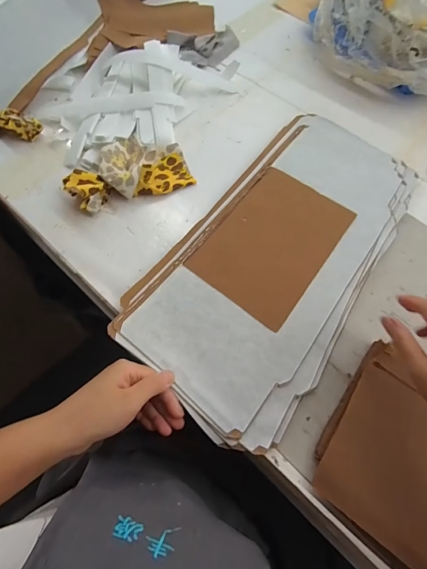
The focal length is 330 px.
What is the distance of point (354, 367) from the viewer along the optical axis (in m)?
0.39

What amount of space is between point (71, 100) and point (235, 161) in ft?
0.97

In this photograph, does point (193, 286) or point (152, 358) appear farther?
point (193, 286)

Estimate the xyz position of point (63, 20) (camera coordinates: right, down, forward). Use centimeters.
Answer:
(-28.9, -50.9, 55.1)

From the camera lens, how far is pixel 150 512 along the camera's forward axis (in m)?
0.24

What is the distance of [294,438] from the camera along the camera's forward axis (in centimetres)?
36.4

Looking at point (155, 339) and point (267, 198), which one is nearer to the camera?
point (155, 339)

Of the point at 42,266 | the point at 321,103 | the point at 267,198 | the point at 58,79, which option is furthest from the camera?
the point at 42,266

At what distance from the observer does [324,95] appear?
1.828ft

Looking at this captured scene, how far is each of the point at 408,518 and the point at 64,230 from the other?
0.47 m

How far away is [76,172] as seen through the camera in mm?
423

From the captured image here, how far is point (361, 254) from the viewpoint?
428 mm

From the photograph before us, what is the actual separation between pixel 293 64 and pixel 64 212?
1.634 feet

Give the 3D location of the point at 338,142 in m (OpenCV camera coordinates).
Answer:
(0.191, -0.221, 0.493)

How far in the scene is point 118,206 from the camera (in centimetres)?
44.3

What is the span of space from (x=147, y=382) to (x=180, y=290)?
11.4 centimetres

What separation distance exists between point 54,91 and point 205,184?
309 mm

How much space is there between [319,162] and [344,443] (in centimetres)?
35.7

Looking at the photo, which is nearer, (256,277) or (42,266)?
(256,277)

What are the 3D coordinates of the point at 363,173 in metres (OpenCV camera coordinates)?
(0.216, -0.164, 0.473)

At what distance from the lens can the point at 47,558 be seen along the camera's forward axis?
0.604ft

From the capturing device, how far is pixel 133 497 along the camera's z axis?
25.3 centimetres

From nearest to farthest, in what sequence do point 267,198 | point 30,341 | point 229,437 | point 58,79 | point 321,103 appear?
point 229,437 → point 267,198 → point 58,79 → point 321,103 → point 30,341
